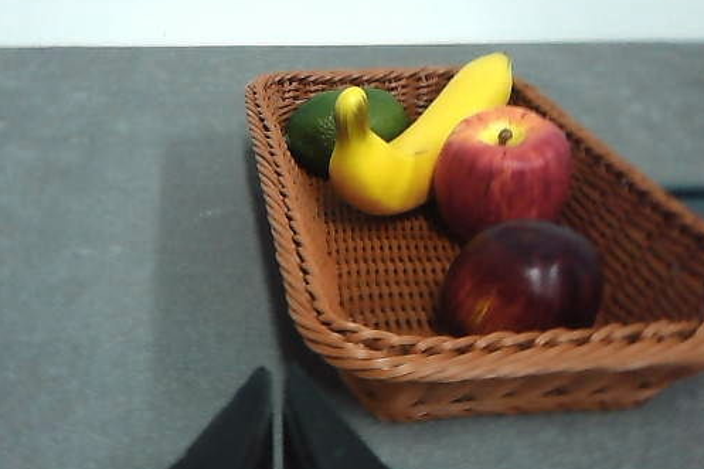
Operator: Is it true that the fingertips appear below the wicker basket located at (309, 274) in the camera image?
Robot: Yes.
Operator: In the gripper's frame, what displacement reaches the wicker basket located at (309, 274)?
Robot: 0.011 meters to the right, 0.033 meters down, 0.125 meters forward.
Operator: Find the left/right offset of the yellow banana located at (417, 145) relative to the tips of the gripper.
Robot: 0.080 meters to the right.
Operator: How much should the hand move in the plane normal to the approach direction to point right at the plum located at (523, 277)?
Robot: 0.095 meters to the right, 0.035 meters down.
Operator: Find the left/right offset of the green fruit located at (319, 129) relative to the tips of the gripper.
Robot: 0.025 meters to the right.
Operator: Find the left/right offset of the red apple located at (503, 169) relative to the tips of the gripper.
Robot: 0.111 meters to the right.
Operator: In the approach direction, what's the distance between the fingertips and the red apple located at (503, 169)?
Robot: About 0.206 meters.
